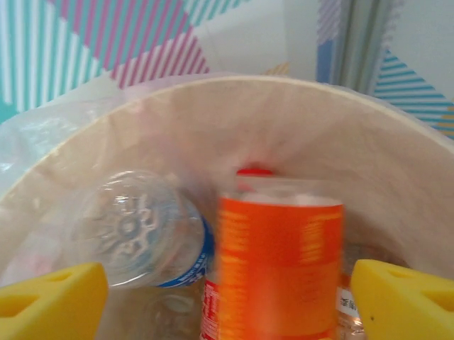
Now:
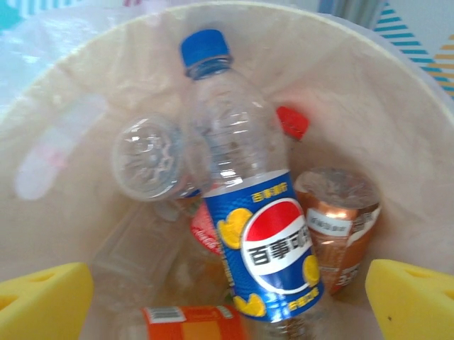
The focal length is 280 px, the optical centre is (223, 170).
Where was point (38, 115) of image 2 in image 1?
[16, 224]
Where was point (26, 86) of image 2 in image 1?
[1, 195]
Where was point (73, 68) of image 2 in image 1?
[53, 168]
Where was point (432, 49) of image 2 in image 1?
[447, 89]
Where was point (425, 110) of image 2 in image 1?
out of view
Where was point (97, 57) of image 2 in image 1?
[79, 152]
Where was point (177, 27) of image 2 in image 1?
[163, 111]
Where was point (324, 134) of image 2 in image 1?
[346, 204]
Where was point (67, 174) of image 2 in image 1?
hidden
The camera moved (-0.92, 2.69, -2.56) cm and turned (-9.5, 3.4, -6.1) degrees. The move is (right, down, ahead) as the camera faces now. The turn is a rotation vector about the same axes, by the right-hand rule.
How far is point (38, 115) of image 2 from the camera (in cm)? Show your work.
In image 1: (16, 224)
Lens distortion: small
With the camera's turn undone = (16, 224) rotated by (9.5, -3.4, 6.1) degrees = (-11, 155)
Shift in x = -11 − 38 = -49 px
Pixels from centre = -11 − 223 = -234 px
Depth = (focal length × move right − pixels from centre × move ahead) / shift = (280 × (-0.92) − (-234) × (-2.56)) / (-49) = (-257.6 − 599.04) / (-49) = -856.64 / (-49) = 17.5 cm
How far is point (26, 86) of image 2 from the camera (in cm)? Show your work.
In image 1: (1, 195)
Lens distortion: small
With the camera's turn undone = (1, 195) rotated by (9.5, -3.4, 6.1) degrees = (-28, 123)
Shift in x = -28 − 26 = -54 px
Pixels from centre = -28 − 223 = -251 px
Depth = (focal length × move right − pixels from centre × move ahead) / shift = (280 × (-0.92) − (-251) × (-2.56)) / (-54) = (-257.6 − 642.56) / (-54) = -900.16 / (-54) = 16.7 cm
